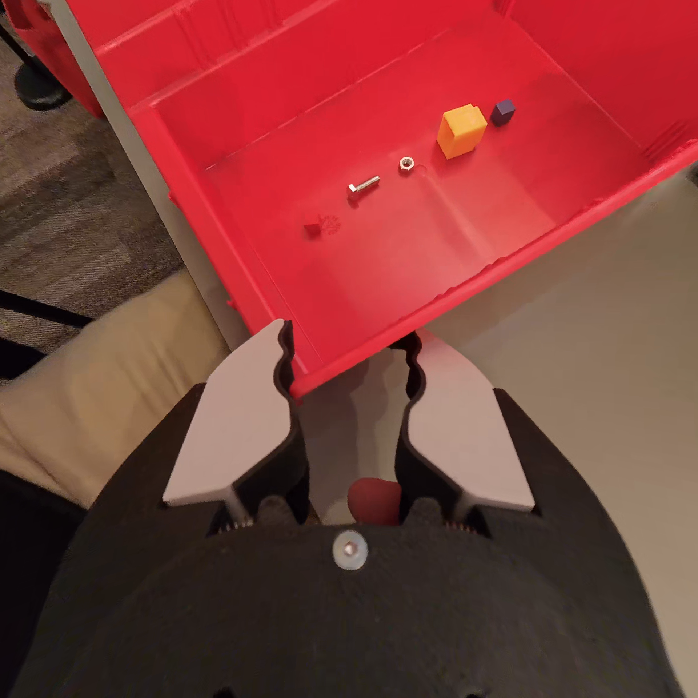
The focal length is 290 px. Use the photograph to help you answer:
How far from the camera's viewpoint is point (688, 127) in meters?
0.172

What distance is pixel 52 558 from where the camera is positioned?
0.571ft

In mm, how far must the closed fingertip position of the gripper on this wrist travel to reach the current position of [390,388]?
62

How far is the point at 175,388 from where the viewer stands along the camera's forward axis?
0.680ft

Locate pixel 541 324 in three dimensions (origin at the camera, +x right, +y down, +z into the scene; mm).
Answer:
(124, -16, 188)

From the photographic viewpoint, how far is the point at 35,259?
3.308 ft

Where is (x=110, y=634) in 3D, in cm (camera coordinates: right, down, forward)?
(-3.3, 3.9, 4.0)

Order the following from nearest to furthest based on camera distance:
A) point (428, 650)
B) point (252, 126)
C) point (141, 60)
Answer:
1. point (428, 650)
2. point (141, 60)
3. point (252, 126)

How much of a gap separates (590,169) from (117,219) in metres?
1.309

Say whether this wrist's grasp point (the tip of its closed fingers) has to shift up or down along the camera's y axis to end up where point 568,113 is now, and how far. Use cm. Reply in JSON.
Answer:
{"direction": "up", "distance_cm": 15.6}

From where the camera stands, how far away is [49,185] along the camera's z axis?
1061 millimetres

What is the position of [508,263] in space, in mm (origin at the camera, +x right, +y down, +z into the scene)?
(55, -30, 101)

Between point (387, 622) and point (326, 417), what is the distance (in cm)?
14.5

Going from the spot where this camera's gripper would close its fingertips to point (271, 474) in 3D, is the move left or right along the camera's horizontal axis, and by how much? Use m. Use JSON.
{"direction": "left", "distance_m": 0.018}

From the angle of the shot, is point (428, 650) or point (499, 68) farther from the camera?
point (499, 68)

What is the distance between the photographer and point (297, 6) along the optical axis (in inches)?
6.72

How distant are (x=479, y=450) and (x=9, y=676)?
24.3cm

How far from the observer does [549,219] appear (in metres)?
0.195

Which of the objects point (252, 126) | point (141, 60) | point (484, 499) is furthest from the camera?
point (252, 126)

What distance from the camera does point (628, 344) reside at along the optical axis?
0.182m

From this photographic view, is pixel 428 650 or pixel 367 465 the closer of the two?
pixel 428 650

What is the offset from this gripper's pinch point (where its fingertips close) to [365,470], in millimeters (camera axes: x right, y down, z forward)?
(10, 84, 35)

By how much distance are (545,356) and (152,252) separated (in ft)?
3.842

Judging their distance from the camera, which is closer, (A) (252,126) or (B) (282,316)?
(B) (282,316)

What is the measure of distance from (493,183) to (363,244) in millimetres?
99

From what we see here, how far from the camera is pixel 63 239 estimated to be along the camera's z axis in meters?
1.016

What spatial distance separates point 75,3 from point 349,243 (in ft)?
0.546
